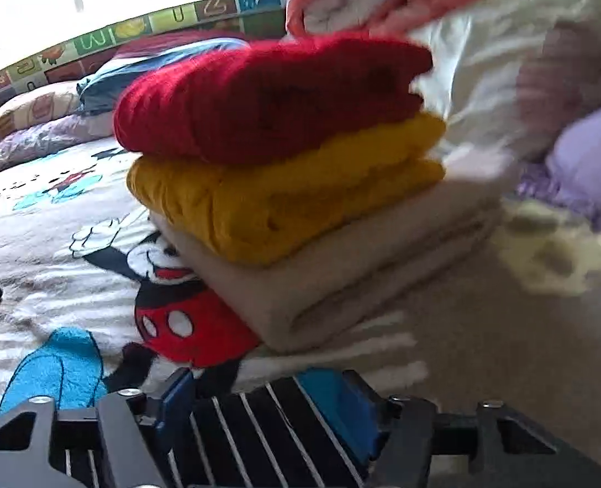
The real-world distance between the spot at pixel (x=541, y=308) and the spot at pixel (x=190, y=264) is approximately 0.217 meters.
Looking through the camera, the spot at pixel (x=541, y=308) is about 0.194 meters away.
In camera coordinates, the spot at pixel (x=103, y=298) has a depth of 0.262 meters.
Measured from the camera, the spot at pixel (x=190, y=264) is 0.263 meters away.
